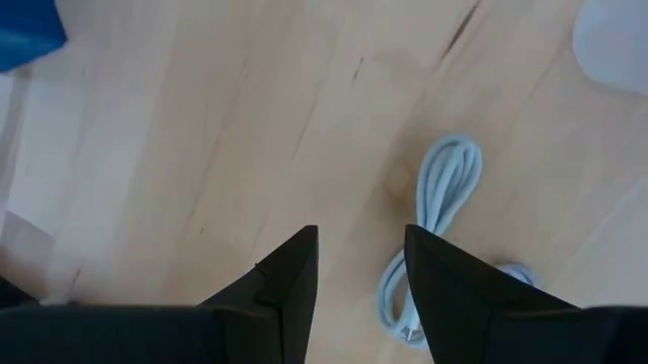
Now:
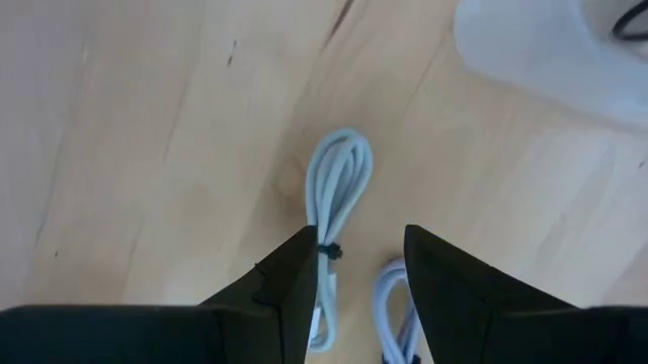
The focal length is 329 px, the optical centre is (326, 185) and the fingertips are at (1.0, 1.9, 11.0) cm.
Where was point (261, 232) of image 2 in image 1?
[370, 226]
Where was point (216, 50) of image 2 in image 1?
[343, 66]
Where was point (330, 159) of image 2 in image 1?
[443, 159]
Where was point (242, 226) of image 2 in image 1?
[353, 219]
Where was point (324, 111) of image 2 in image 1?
[435, 121]
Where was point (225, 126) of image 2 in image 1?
[345, 132]
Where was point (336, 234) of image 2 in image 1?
[445, 228]
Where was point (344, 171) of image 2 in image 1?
[455, 171]
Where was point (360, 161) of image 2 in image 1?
[470, 162]
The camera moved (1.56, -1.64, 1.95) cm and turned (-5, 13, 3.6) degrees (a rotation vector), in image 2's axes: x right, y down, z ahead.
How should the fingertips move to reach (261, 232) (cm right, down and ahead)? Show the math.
In image 1: (370, 226)
Lens distortion: small
With the camera's turn undone = (370, 226) rotated by (5, -13, -3.6) degrees = (297, 196)
Parallax in x = 297 - 261 = 36 px
Pixels from centre = 297 - 326 = -29 px
Depth = (focal length * move right - pixels from centre * move ahead) / parallax = (329 * 1.56 - (-29) * 1.95) / 36 = (513.24 - (-56.55)) / 36 = 569.79 / 36 = 15.8 cm
Right of the camera = (x - centre x) * depth / focal length = (261 - 326) * 15.8 / 329 = -3.1 cm
Down from the camera = (y - centre y) * depth / focal length = (232 - 185) * 15.8 / 329 = 2.3 cm
From the fingertips = (right, down, depth) - fingertips = (-3.1, 2.3, 15.8) - (1.0, 1.9, 11.0) = (-4.1, 0.4, 4.8) cm
Would the fingertips close on that exact spot? no
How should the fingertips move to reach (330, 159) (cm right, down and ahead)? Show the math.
In image 1: (443, 159)
Lens distortion: small
With the camera's turn undone = (443, 159) rotated by (5, -13, -3.6) degrees = (362, 127)
Parallax in x = 362 - 330 = 32 px
Pixels from centre = 362 - 326 = 36 px
Depth = (focal length * move right - pixels from centre * move ahead) / parallax = (329 * 1.56 - 36 * 1.95) / 32 = (513.24 - 70.2) / 32 = 443.04 / 32 = 13.8 cm
Right of the camera = (x - centre x) * depth / focal length = (330 - 326) * 13.8 / 329 = 0.2 cm
Down from the camera = (y - centre y) * depth / focal length = (159 - 185) * 13.8 / 329 = -1.1 cm
From the fingertips = (right, down, depth) - fingertips = (0.2, -1.1, 13.8) - (1.0, 1.9, 11.0) = (-0.8, -3.0, 2.8) cm
Would the fingertips close on that exact spot? no
